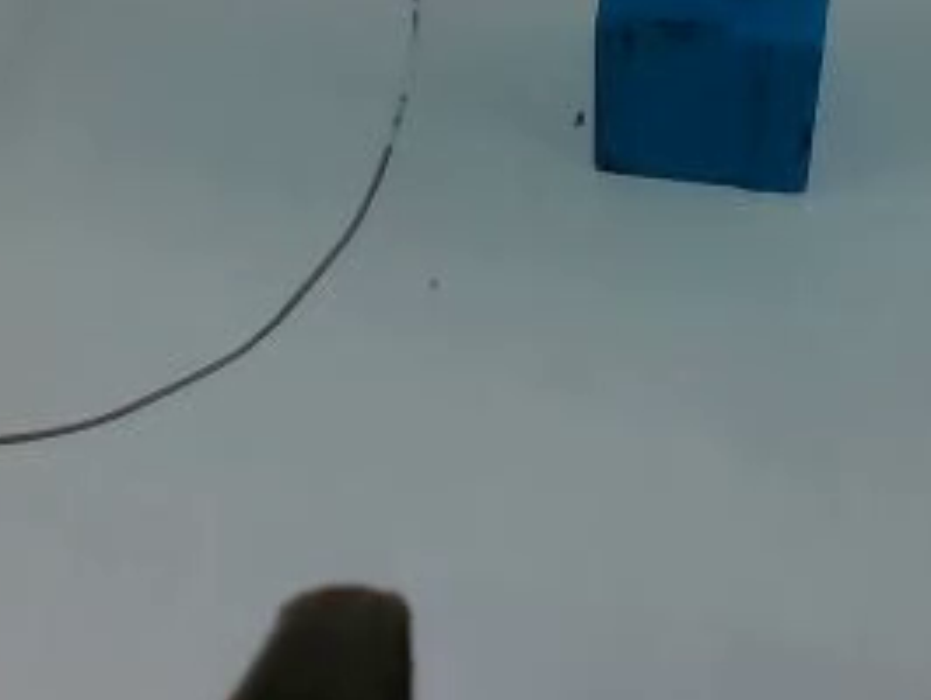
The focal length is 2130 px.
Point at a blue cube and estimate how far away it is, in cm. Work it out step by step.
Pixel: (715, 33)
Opposite edges: (595, 18), (825, 41)
Span in the image = √((825 - 595)² + (41 - 18)²) = 231 px
Actual span ≈ 4.8 cm
Distance = focal length × actual span / span in the image = 2130 × 4.8 / 231 = 44.3 cm
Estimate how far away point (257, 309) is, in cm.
46.4
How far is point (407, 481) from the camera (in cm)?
43.4
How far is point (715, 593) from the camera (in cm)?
41.3
